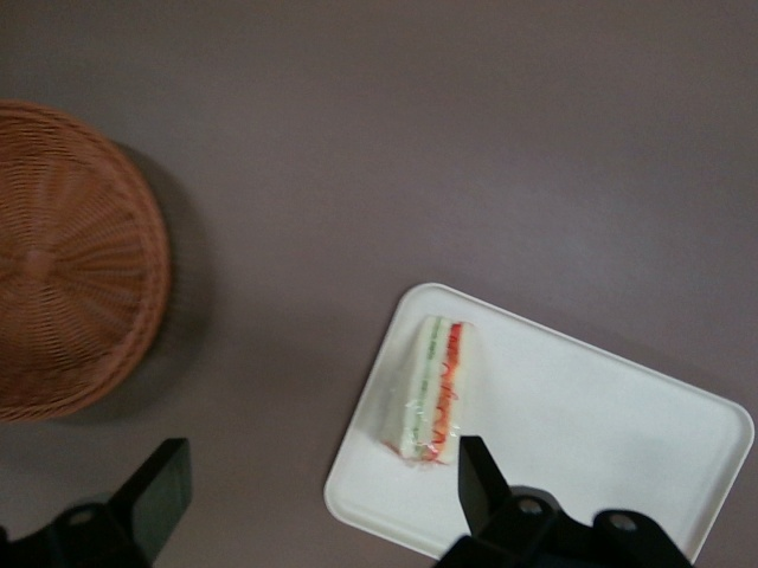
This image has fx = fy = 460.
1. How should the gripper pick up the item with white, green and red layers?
Grip it gently by its sides so that its soft layers aren't squashed.
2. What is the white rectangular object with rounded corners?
It is a shallow tray.
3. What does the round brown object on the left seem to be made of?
Woven wicker or rattan
4. How much must you move, and which ways, to put your fingers on the basket near column 66, row 259 in meters?
0.303 m to the left, 0.033 m up and 0.307 m forward.
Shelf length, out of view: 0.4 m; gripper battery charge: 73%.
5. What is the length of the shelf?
0.4 m
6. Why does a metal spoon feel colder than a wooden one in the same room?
Metal conducts heat away from your hand faster than wood does.
7. How far is the tray near column 592, row 415 laterally from where the fingertips are in meters?
It comes to 0.226 m to the right.
